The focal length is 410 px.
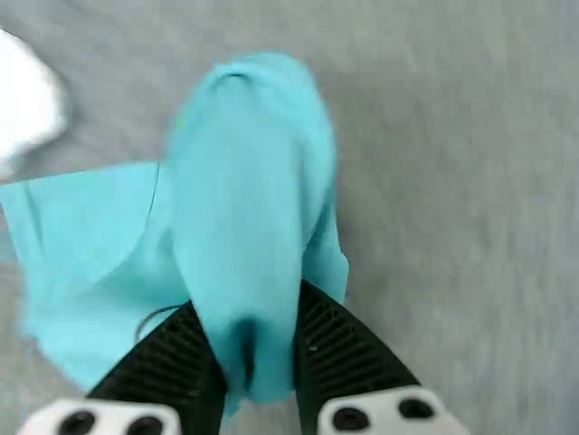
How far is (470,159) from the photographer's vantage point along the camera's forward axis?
12.34 inches

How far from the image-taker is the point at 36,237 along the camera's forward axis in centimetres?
25.3

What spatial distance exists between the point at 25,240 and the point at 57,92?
110 mm

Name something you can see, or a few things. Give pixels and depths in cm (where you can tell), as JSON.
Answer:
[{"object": "teal shirt", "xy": [244, 181]}, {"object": "white shirt", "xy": [26, 109], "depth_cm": 28.7}]

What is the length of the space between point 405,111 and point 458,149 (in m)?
0.050

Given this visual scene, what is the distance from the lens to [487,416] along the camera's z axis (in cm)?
30.6

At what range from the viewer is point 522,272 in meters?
0.312

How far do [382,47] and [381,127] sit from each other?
0.058 m

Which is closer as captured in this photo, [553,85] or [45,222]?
[45,222]

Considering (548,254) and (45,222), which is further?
(548,254)

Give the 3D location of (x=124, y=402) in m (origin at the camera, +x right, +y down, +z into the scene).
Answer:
(-0.029, 0.035, 0.077)

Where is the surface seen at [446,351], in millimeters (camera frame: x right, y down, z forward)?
(124, 102, 305)

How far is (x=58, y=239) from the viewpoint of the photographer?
254 millimetres

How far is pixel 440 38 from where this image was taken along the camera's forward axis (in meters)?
0.308

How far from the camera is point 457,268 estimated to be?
1.011 feet

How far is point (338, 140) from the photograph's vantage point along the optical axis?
30.7 cm

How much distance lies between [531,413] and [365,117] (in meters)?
0.255

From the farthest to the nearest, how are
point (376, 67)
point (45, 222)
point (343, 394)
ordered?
point (376, 67)
point (45, 222)
point (343, 394)
